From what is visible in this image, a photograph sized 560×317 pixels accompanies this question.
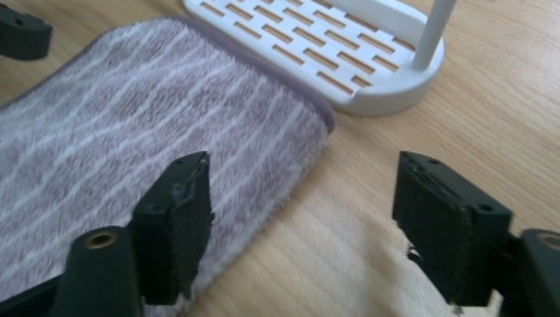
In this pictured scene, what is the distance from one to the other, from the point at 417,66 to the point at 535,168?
6.4cm

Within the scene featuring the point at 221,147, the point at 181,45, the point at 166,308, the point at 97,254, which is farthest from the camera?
the point at 181,45

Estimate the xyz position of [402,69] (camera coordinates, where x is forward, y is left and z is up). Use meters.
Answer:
(0.146, -0.055, 0.040)

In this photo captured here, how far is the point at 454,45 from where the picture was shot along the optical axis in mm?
171

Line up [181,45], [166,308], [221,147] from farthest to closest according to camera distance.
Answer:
[181,45]
[221,147]
[166,308]

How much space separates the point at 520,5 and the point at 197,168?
20.1 centimetres

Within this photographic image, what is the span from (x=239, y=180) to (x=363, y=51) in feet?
0.322

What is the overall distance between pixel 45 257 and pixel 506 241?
0.496 ft

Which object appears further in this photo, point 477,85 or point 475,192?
point 477,85

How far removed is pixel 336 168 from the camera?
14.4 centimetres

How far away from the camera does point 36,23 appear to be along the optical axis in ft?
0.451

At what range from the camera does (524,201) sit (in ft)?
0.429

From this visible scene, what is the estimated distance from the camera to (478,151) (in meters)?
0.142

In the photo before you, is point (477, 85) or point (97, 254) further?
point (477, 85)

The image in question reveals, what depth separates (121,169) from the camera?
0.136m

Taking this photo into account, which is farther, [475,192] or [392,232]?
[392,232]

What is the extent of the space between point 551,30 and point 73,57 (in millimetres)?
258

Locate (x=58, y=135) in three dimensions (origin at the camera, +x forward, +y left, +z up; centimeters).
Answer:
(14.6, 10.1, 1.1)

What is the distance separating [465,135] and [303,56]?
8.7 cm

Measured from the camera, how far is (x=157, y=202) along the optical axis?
70mm

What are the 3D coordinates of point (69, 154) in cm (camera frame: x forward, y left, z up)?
(13.9, 9.2, 0.2)

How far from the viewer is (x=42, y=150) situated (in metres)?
0.142

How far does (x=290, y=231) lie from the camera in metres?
0.134
